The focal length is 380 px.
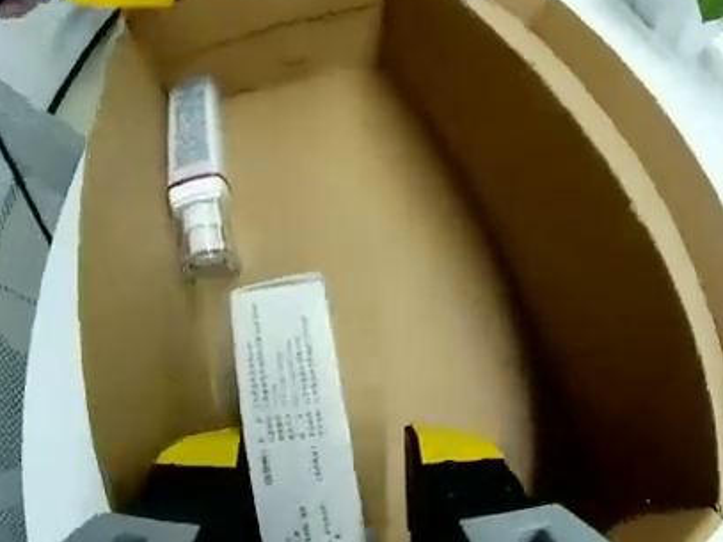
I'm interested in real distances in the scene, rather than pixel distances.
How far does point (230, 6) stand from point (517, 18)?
20.5cm

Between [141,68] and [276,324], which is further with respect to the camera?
[141,68]

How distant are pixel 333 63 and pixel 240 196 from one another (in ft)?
0.359

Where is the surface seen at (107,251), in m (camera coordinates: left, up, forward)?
(0.079, 0.006, 0.098)

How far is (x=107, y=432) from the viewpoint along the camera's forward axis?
0.070 meters

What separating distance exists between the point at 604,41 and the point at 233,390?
32.0 cm

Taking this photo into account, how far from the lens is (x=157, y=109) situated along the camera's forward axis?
6.57 inches

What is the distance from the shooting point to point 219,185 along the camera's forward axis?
0.163 m

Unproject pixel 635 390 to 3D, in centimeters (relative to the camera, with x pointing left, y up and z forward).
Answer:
(-9.6, -4.1, 10.0)

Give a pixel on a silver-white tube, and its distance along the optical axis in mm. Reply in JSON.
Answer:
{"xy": [196, 175], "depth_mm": 160}

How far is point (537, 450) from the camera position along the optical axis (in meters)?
0.144

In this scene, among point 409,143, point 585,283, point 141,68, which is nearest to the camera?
point 585,283

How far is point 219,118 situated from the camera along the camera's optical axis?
18.8cm

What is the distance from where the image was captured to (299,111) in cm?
20.8

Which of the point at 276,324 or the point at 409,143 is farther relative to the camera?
the point at 409,143

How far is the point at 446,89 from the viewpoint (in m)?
0.171

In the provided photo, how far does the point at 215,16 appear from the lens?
6.14 inches

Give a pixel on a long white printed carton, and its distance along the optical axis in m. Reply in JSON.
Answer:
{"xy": [290, 379], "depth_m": 0.092}

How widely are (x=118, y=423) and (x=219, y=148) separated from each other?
144mm

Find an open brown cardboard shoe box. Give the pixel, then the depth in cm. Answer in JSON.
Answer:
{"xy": [565, 201], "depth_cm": 12.0}
